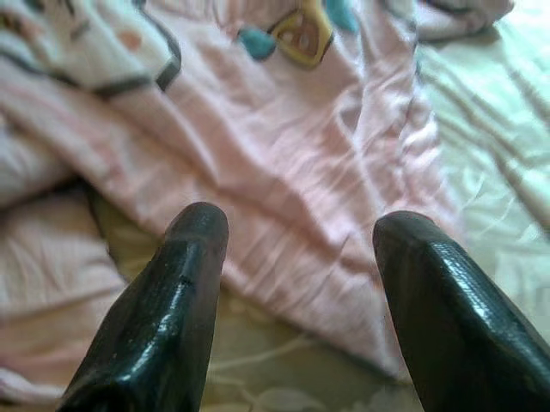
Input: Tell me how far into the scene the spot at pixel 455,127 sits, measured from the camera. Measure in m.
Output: Roughly 0.356 m.
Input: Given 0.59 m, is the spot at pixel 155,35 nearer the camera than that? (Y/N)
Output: Y
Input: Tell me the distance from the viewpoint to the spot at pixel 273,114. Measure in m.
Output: Looks like 0.284 m.
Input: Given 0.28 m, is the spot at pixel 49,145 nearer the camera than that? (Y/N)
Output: Y
